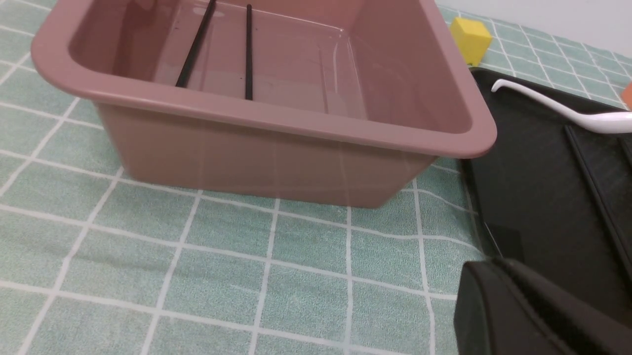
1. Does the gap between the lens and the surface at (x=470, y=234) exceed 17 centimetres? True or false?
true
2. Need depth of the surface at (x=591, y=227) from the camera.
roughly 35.5 centimetres
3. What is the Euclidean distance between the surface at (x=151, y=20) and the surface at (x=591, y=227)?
roughly 37.3 centimetres
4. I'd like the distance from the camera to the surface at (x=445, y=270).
roughly 28.1 centimetres
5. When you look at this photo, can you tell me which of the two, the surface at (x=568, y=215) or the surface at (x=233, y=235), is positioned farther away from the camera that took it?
the surface at (x=568, y=215)
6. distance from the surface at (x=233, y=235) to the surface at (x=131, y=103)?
roughly 10.0 centimetres
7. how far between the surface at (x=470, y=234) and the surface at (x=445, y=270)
roughly 4.3 centimetres
